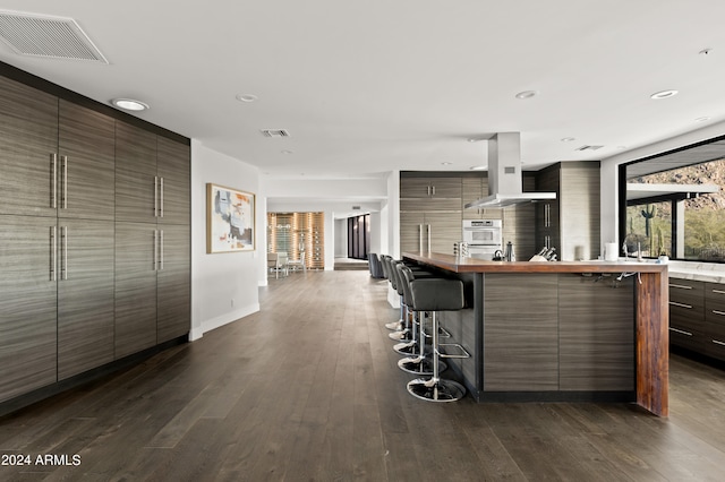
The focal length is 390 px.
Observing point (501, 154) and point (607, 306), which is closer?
point (607, 306)

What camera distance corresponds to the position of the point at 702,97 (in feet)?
11.2

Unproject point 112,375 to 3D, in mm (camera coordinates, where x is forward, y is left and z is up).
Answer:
(3607, 2324, -1249)

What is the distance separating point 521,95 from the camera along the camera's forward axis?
3.38 metres

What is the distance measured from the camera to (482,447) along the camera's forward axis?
2.32 meters

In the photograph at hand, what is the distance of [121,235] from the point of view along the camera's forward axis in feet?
12.4

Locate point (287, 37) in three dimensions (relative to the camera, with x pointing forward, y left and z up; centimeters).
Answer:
(239, 47, 126)

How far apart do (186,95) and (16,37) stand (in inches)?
45.5

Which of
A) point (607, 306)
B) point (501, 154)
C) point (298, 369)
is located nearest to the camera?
point (607, 306)

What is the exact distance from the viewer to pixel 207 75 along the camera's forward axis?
9.62 ft

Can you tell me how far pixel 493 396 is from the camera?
2.98m

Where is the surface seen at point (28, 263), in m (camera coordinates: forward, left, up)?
(2.90, 2.49, -0.17)

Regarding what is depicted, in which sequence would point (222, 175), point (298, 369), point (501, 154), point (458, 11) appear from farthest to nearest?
point (222, 175) → point (501, 154) → point (298, 369) → point (458, 11)

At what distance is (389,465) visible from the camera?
2133mm

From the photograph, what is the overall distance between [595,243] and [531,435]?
16.0ft

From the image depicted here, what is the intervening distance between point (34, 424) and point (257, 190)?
15.2 feet

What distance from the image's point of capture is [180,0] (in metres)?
2.01

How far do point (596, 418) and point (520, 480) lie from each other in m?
1.08

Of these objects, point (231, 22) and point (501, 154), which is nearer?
point (231, 22)

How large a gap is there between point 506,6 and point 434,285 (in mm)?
1919

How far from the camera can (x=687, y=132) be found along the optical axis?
4578mm

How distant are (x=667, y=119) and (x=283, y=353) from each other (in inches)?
187

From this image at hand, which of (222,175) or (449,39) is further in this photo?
(222,175)
